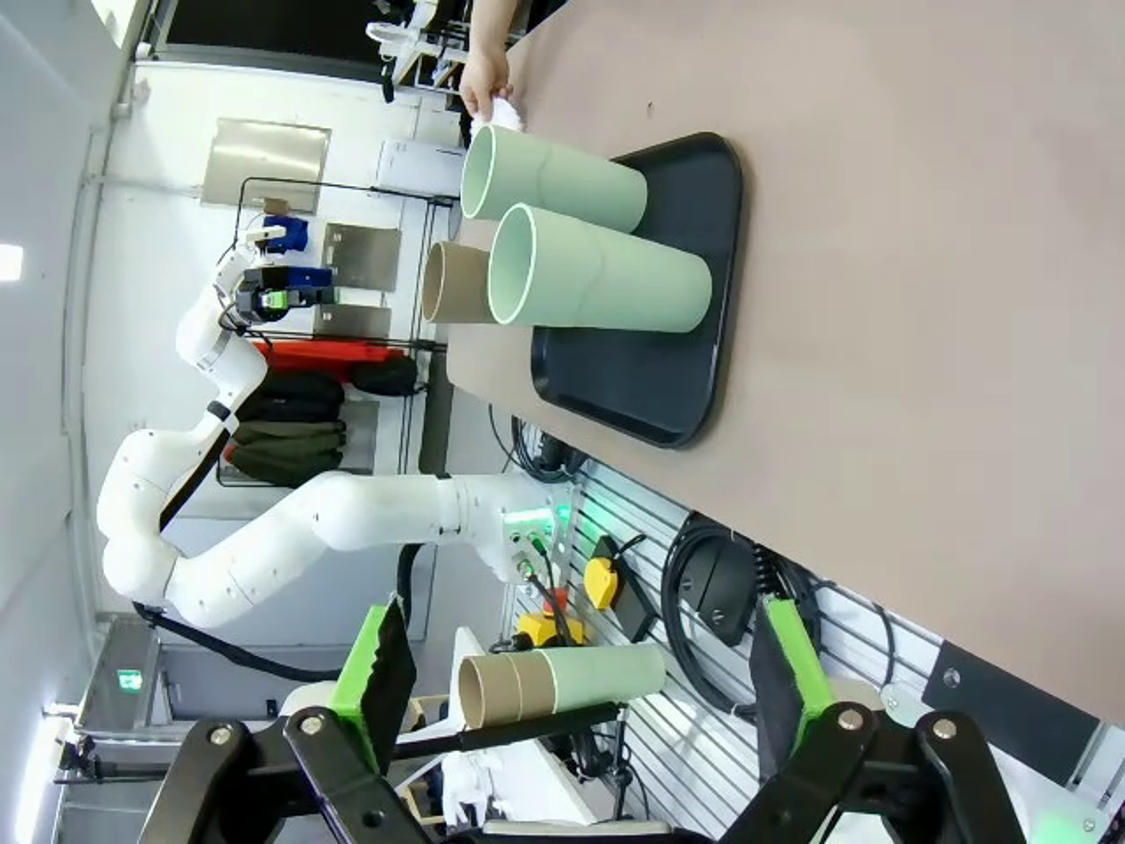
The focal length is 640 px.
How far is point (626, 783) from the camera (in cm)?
77.8
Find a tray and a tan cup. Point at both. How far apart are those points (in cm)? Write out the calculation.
Tray: at (645, 385), depth ≈ 56.8 cm
Tan cup: at (454, 280), depth ≈ 60.5 cm
Offset across the image ≈ 21.1 cm
Depth offset = 60.5 - 56.8 = 3.7 cm
Distance = √(offset across the image² + depth offset²) = √(21.1² + 3.7²) = 21.4 cm
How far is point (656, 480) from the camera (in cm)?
54.9
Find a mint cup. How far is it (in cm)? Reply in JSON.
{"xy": [514, 167], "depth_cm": 49.6}
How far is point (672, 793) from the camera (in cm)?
73.0
